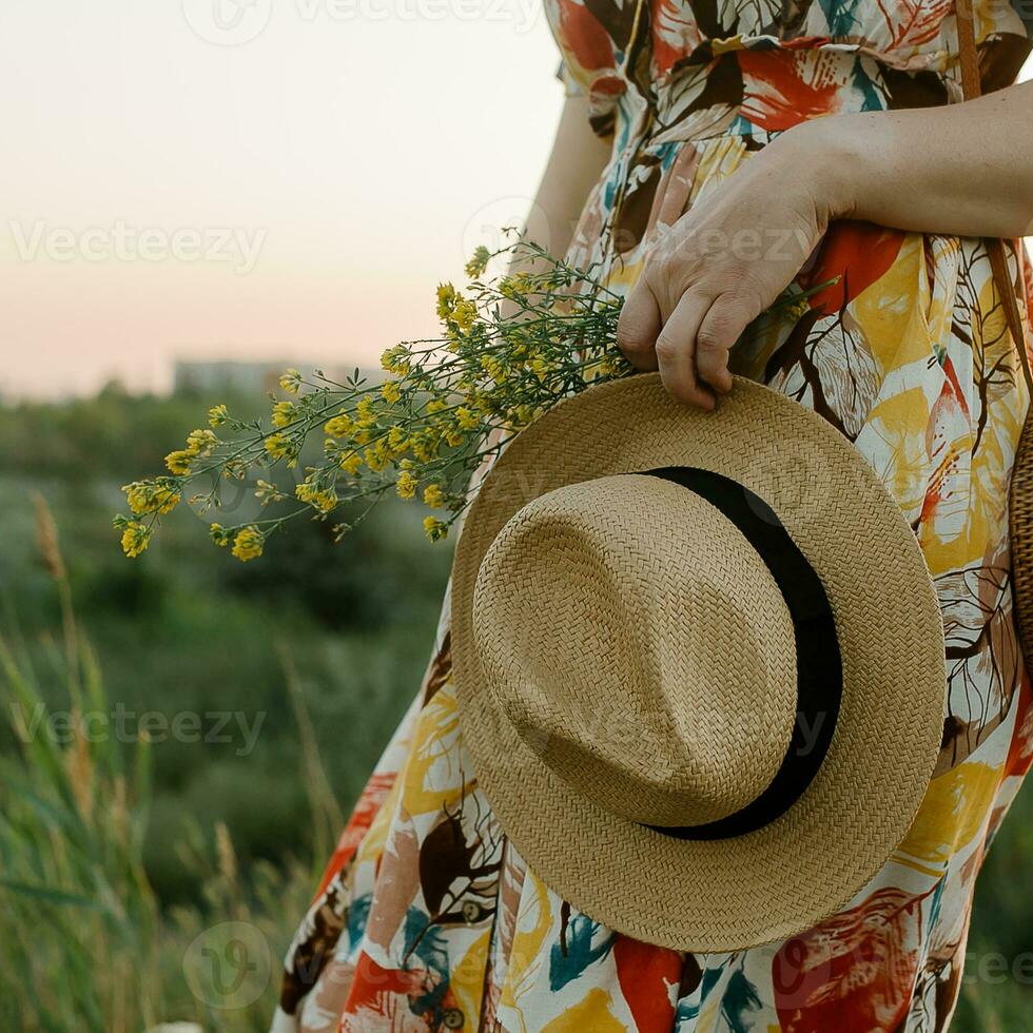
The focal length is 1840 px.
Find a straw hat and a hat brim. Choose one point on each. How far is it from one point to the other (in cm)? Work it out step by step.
Straw hat: at (698, 663), depth ≈ 95.5 cm
Hat brim: at (870, 644), depth ≈ 97.3 cm
Difference across the image ≈ 9.2 cm
Depth difference = 97.3 − 95.5 = 1.8 cm
Distance = √(difference across the image² + depth difference²) = √(9.2² + 1.8²) = 9.4 cm
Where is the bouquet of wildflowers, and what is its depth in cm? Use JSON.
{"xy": [407, 409], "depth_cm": 109.8}
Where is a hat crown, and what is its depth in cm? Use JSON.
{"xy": [641, 647], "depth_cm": 95.8}
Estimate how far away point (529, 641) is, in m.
1.015
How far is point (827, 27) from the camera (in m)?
1.040
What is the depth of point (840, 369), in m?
1.009
